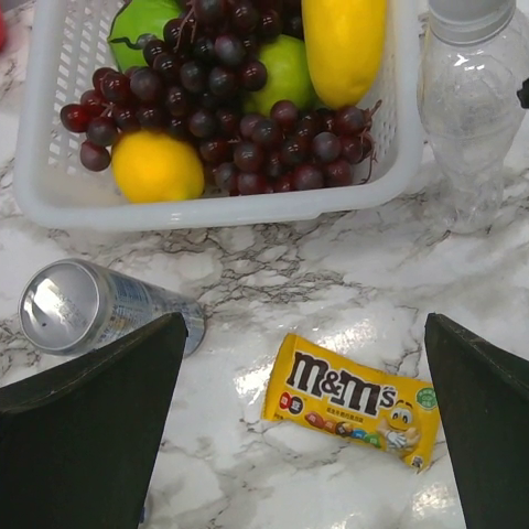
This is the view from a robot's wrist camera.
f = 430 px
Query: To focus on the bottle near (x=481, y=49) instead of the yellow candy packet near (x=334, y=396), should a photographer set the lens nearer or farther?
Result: nearer
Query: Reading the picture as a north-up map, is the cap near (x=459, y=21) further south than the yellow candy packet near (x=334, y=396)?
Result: no
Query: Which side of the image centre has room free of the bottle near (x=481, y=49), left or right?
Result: left
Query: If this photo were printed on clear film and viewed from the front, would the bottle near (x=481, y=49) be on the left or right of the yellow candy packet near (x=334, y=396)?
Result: right
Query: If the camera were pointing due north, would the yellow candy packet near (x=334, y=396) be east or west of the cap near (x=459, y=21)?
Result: west
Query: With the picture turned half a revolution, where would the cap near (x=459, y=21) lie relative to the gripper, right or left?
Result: left
